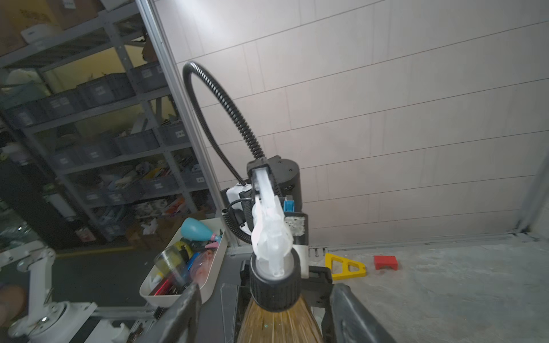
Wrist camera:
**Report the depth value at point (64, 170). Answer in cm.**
227.9

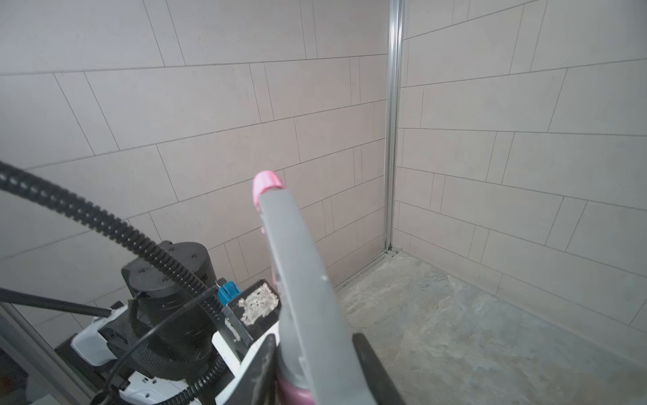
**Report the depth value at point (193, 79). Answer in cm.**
45.4

